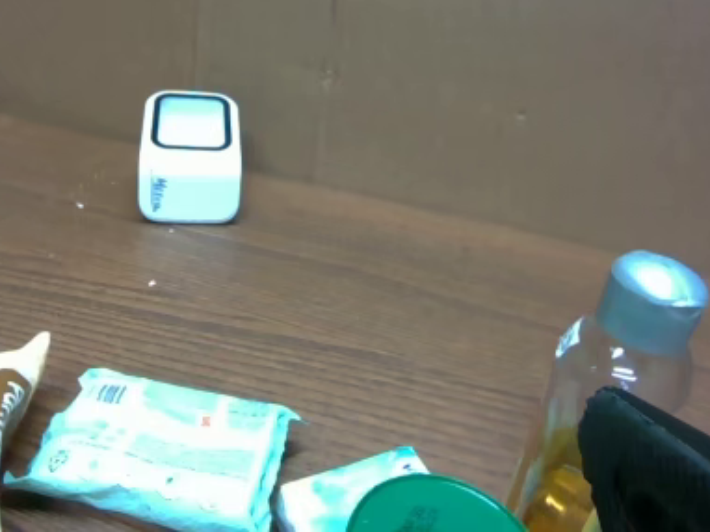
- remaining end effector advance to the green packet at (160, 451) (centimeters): 13.7
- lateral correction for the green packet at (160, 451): left
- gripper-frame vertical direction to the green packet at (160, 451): down
